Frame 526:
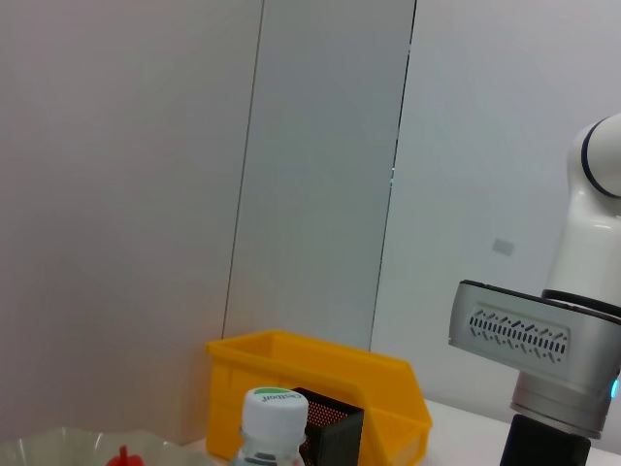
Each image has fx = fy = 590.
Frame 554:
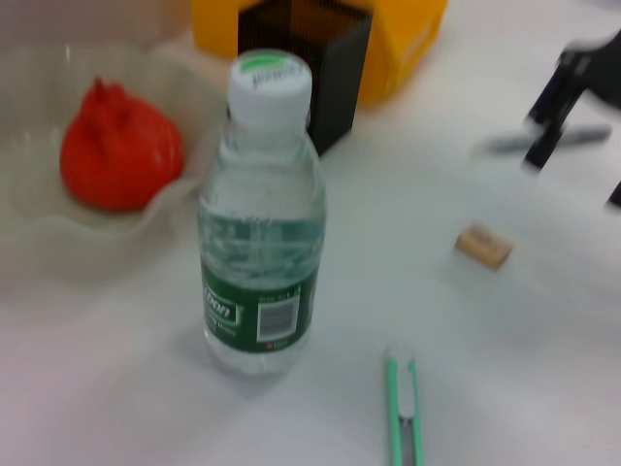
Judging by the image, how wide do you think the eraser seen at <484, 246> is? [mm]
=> Around 34 mm, I'd say.
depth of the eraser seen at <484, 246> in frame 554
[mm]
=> Depth: 397 mm.
